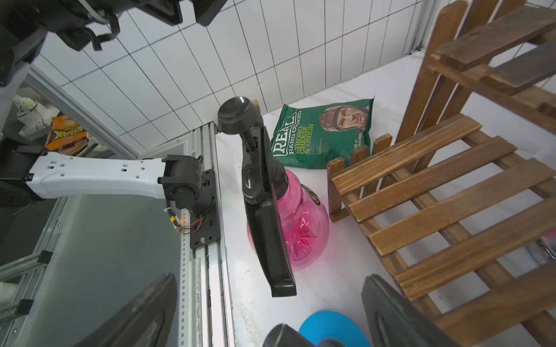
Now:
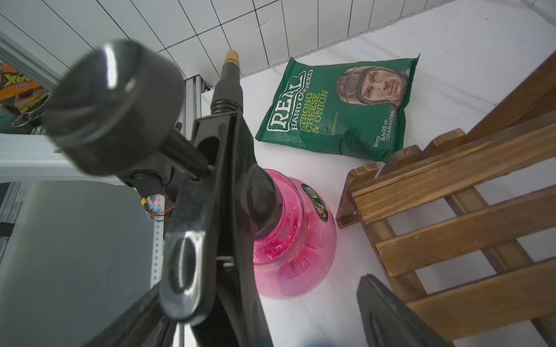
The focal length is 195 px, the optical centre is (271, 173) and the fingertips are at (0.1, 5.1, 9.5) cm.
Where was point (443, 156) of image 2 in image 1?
[384, 151]
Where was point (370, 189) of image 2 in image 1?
[343, 175]
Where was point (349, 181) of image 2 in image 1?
[328, 170]
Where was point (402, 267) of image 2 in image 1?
[365, 215]
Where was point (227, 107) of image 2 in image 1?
[258, 125]
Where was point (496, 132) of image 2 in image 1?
[413, 135]
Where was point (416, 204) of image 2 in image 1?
[370, 179]
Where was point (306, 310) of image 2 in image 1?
[312, 288]
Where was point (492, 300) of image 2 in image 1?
[416, 224]
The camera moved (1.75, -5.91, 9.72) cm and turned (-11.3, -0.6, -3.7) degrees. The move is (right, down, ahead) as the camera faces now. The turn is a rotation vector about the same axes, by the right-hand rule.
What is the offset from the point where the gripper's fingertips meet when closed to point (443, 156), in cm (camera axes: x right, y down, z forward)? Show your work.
In image 1: (384, 151)
Lens distortion: small
With the camera's turn undone = (384, 151) rotated by (11.3, 0.6, 3.7) degrees = (394, 118)
Disparity in x = 394 − 443 = -49 px
Pixels from centre = 394 − 271 = 123 px
Depth = (focal length × move right − pixels from centre × move ahead) / disparity = (195 × 1.75 − 123 × 9.72) / (-49) = (341.25 − 1195.56) / (-49) = -854.31 / (-49) = 17.4 cm
Right of the camera ≈ 15.5 cm
Down from the camera ≈ -1.4 cm
Offset = (right, down, depth) − fingertips = (15.5, -1.4, 17.4) − (0.1, 5.1, 9.5) = (15.4, -6.5, 7.9) cm
Would closing now pinch that exact spot? no
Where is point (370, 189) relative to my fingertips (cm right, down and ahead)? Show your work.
In image 1: (343, 175)
Lens distortion: small
With the camera's turn undone = (343, 175) rotated by (11.3, 0.6, 3.7) degrees = (347, 141)
Disparity in y = 141 − 189 = -48 px
Pixels from centre = 141 − 173 = -32 px
Depth = (focal length × move down − pixels from centre × move ahead) / disparity = (195 × (-5.91) − (-32) × 9.72) / (-48) = (-1152.45 − (-311.04)) / (-48) = -841.41 / (-48) = 17.5 cm
Right of the camera = (x − centre x) × depth / focal length = (370 − 271) × 17.5 / 195 = 8.9 cm
Down from the camera = (y − centre y) × depth / focal length = (189 − 173) × 17.5 / 195 = 1.4 cm
Offset = (right, down, depth) − fingertips = (8.9, 1.4, 17.5) − (0.1, 5.1, 9.5) = (8.8, -3.7, 8.0) cm
Would closing now pinch that exact spot? no
